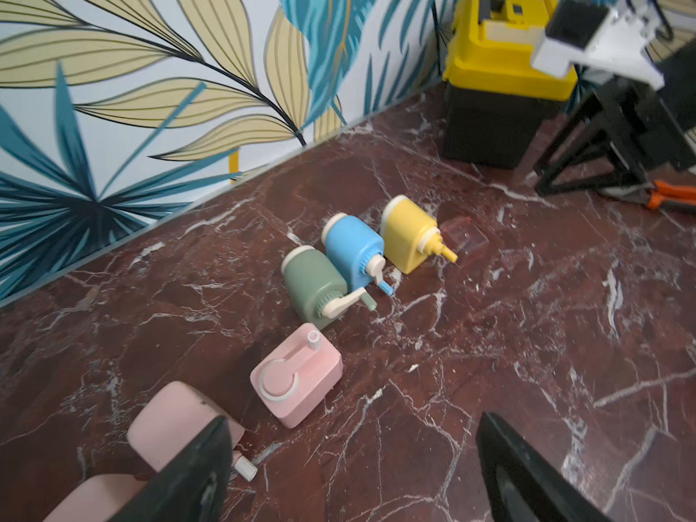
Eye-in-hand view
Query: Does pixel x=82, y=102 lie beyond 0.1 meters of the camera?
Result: yes
